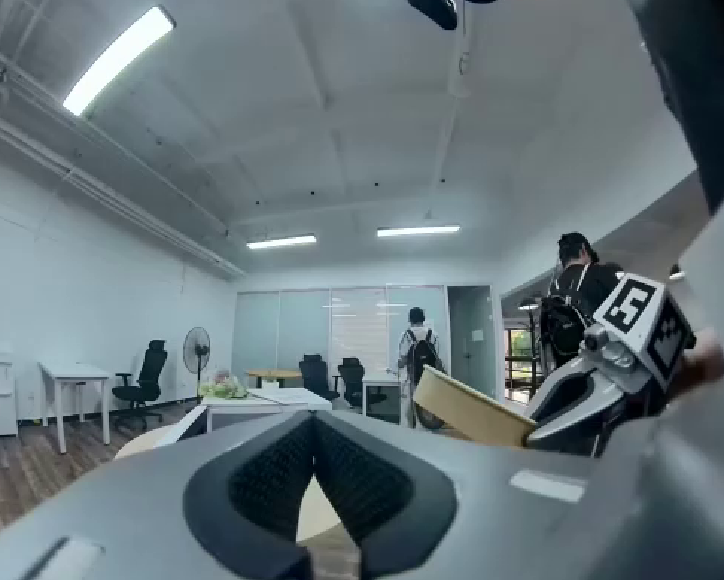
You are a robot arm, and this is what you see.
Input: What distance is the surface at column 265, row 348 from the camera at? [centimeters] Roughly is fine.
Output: 452 centimeters
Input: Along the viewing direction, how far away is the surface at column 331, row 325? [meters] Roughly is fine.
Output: 4.59 meters
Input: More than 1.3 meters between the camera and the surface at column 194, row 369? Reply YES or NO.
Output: YES
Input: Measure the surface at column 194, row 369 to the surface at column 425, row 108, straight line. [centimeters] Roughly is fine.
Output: 529 centimeters
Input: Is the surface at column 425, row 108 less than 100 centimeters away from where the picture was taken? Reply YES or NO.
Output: NO
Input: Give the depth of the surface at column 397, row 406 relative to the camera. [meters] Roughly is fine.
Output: 3.67 meters
